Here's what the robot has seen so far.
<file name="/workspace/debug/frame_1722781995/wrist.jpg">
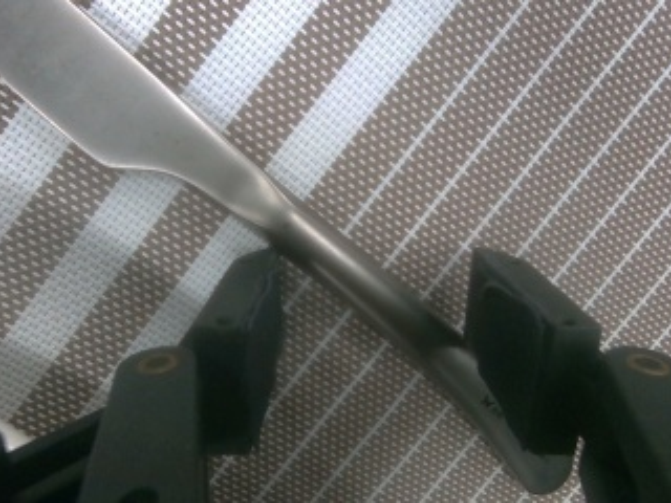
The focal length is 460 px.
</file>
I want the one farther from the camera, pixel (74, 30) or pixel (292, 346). pixel (292, 346)
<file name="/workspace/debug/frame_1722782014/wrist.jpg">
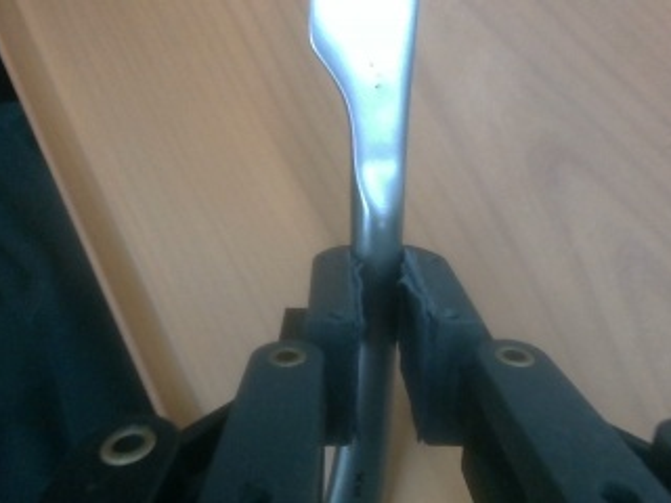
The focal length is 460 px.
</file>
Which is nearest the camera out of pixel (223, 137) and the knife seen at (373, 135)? the knife seen at (373, 135)
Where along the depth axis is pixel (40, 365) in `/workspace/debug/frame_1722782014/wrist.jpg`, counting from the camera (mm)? 192 mm
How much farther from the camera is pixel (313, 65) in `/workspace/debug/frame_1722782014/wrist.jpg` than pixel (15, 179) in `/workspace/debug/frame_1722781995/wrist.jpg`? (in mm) 64 mm
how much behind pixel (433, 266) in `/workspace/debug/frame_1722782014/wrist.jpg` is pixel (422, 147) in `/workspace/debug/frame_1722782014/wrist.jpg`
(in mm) 60 mm
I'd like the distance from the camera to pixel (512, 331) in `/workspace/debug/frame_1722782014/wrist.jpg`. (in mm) 136 mm
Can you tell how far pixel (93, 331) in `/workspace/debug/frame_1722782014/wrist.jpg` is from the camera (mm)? 190 mm
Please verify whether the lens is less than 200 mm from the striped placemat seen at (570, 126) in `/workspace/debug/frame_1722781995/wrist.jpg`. yes
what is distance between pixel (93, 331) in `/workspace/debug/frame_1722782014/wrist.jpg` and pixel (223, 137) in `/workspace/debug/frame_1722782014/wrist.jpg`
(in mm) 100 mm
